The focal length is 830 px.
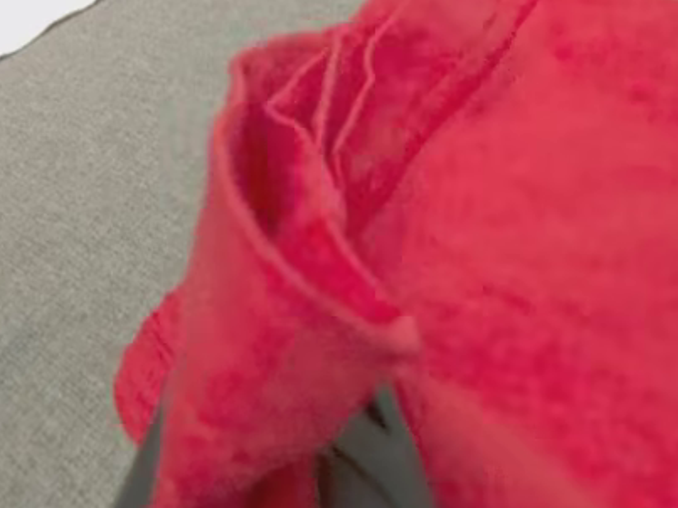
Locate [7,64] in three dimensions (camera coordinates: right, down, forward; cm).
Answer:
(-13.5, -7.7, 32.5)

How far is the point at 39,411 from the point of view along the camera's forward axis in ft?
0.648

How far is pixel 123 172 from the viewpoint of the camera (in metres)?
0.251

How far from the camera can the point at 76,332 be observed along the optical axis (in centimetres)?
21.1

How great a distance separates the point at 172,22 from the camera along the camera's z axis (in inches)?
12.16

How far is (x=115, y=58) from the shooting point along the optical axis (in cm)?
30.2

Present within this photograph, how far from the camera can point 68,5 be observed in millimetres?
343

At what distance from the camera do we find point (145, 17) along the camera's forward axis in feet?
1.043

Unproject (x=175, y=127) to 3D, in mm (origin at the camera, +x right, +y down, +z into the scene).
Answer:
(-52, -40, 259)

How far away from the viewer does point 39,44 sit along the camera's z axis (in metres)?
0.330

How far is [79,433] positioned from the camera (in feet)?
0.623
